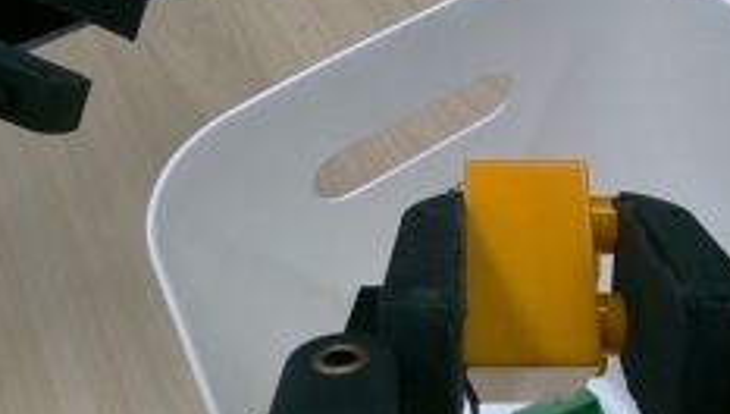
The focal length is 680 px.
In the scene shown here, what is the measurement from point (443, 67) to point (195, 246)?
0.097 metres

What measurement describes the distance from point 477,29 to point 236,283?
0.114 m

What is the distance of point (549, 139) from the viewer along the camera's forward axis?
28.4 centimetres

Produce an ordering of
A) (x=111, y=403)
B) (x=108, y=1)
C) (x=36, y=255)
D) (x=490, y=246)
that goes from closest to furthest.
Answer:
(x=490, y=246), (x=108, y=1), (x=111, y=403), (x=36, y=255)

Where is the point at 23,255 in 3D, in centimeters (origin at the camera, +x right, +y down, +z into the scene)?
(-17.2, 2.5, 38.2)

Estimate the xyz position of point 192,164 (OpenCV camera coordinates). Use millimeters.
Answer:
(-47, -12, 200)

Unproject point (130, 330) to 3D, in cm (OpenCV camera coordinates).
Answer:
(-10.9, 5.9, 34.5)

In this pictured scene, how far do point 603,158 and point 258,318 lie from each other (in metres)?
0.156

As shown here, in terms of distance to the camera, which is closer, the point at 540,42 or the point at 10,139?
the point at 540,42

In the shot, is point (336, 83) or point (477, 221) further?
point (336, 83)

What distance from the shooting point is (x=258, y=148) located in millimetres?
214

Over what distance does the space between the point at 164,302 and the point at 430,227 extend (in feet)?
0.920

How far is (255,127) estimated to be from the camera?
0.684ft

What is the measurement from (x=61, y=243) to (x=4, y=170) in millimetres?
69

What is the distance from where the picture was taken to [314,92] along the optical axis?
0.691 ft

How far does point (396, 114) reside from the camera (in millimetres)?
235

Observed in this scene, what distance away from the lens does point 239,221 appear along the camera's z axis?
22.6 cm

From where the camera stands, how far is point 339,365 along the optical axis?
0.073 m

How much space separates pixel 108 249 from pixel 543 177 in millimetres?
309

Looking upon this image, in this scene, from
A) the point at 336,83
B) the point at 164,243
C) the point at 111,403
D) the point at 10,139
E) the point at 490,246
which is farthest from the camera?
the point at 10,139

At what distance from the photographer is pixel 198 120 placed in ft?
1.354

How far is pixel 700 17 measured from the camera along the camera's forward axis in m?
0.203

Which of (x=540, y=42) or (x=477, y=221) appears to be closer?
(x=477, y=221)
